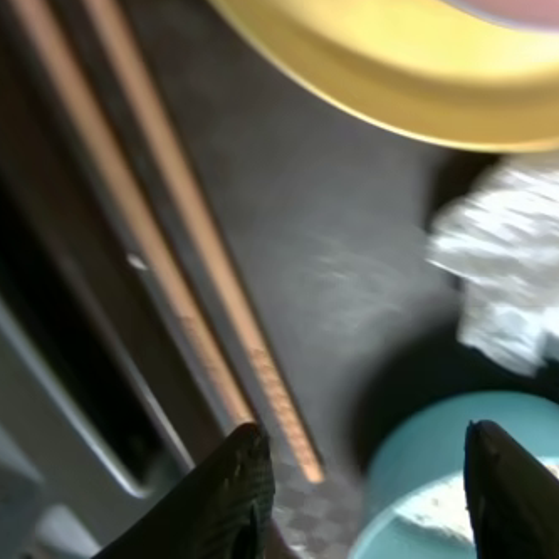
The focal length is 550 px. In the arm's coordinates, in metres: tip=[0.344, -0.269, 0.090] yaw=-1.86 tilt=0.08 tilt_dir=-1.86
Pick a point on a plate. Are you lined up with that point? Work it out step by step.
Plate: at (460, 81)
Spot straight below the gripper: (337, 235)
Gap right in the image ≈ 0.034 m
Gap up in the image ≈ 0.050 m
Image right, in the arm's axes = (cos(yaw), sin(yaw)) = (cos(-1.86), sin(-1.86)) = (-0.285, -0.958)
Image up, in the arm's axes = (-sin(yaw), cos(yaw)) = (0.958, -0.285)
Move = gap right × image right + gap up × image up = 0.034 × (-0.285, -0.958) + 0.050 × (0.958, -0.285) = (0.038, -0.047) m
New position = tip + move = (0.344, -0.269) + (0.038, -0.047) = (0.382, -0.316) m
Length of the move = √(0.038² + (-0.047)²) = 0.060 m
Lined up (within 0.02 m)? 0.060 ≥ 0.02, so no
